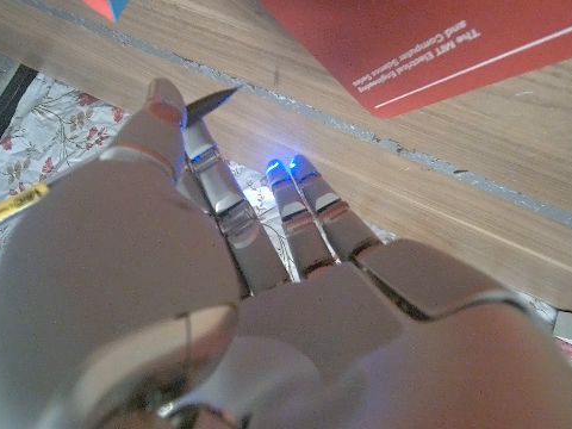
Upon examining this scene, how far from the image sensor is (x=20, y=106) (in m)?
0.599

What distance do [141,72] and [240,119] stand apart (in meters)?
0.155

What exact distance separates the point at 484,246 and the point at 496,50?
1.151ft

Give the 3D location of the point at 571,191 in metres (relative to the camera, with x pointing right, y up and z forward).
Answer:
(0.230, 0.017, 0.232)

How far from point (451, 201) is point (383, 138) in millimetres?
123

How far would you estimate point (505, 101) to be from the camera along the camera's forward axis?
18.4 centimetres

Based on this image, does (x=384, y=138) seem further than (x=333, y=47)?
Yes

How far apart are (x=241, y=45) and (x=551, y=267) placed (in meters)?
0.454

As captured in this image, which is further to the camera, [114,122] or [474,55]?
[114,122]

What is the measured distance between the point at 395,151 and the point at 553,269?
0.279 meters

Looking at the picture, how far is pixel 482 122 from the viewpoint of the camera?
8.14 inches

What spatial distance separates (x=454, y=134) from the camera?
228 mm

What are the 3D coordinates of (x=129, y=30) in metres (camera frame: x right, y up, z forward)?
(-0.177, 0.190, 0.292)

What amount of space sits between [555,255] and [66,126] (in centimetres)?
89.2

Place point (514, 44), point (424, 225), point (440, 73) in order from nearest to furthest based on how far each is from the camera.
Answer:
point (514, 44)
point (440, 73)
point (424, 225)

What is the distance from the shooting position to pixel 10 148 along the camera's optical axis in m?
0.580

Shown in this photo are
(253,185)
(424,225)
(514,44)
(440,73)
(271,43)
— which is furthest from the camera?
(253,185)

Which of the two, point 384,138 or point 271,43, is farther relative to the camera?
point 384,138

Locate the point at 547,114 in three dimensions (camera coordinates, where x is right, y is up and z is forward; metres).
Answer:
(0.164, 0.058, 0.181)

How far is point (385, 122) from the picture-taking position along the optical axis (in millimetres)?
250

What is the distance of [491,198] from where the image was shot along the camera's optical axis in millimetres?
288

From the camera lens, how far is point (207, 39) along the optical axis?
9.87 inches

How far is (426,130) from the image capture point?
23.9 centimetres
